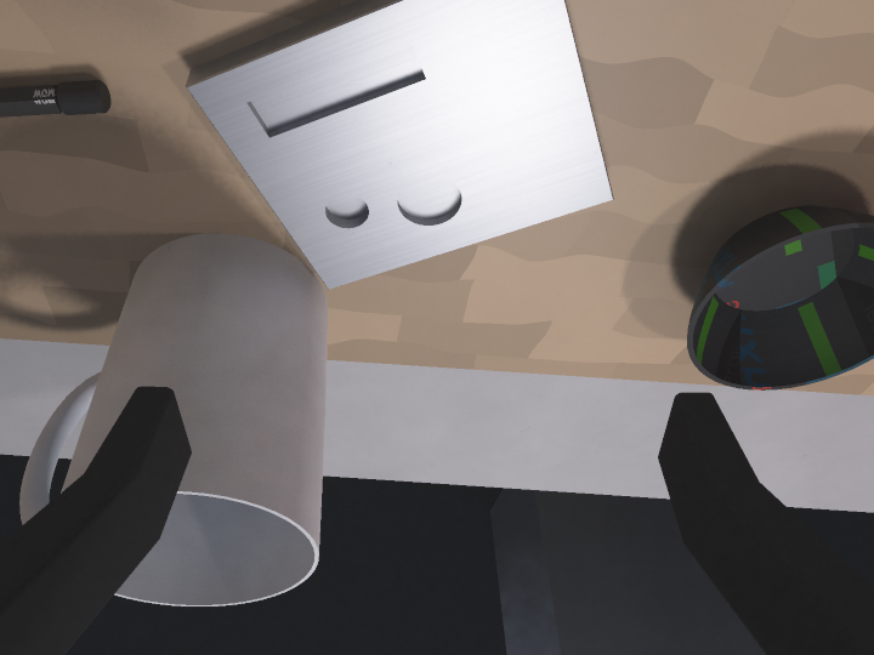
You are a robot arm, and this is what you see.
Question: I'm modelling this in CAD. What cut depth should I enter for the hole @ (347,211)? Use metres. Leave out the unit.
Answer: 0.005

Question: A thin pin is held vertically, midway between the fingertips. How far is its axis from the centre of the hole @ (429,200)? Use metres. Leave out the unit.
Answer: 0.048

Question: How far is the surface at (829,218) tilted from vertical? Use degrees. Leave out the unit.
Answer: 26

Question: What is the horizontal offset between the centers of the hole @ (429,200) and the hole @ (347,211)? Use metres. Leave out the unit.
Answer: 0.031

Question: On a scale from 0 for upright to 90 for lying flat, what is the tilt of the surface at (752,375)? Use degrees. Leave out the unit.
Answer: 24

